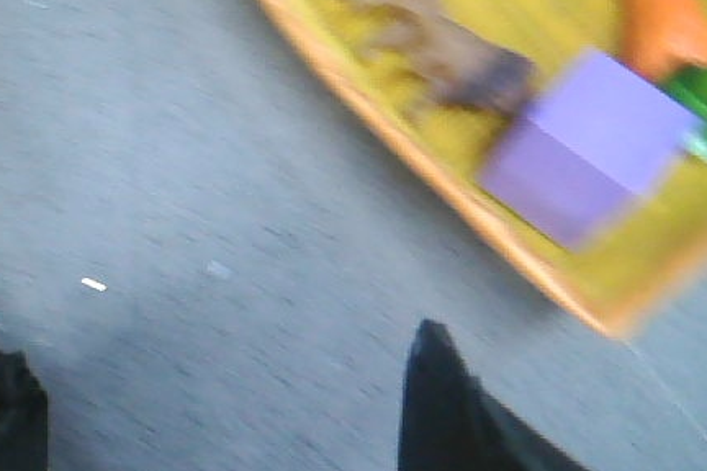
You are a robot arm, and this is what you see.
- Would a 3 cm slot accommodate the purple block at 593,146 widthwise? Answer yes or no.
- No
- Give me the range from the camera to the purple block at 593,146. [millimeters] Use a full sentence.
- Seen from the camera, the purple block at 593,146 lies at a depth of 352 mm.
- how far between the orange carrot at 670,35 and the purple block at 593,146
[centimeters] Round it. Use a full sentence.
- The Euclidean distance from the orange carrot at 670,35 to the purple block at 593,146 measures 11 cm.
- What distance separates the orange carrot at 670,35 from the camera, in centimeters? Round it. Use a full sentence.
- The orange carrot at 670,35 is at a depth of 42 cm.
